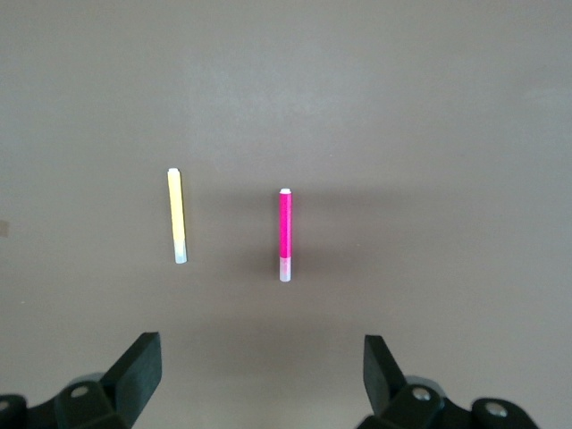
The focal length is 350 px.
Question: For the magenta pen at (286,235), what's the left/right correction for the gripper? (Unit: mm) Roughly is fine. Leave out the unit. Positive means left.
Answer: -11

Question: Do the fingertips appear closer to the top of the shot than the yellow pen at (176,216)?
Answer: no

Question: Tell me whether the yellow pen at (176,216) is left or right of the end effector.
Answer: left

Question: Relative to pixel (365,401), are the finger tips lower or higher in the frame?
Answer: higher

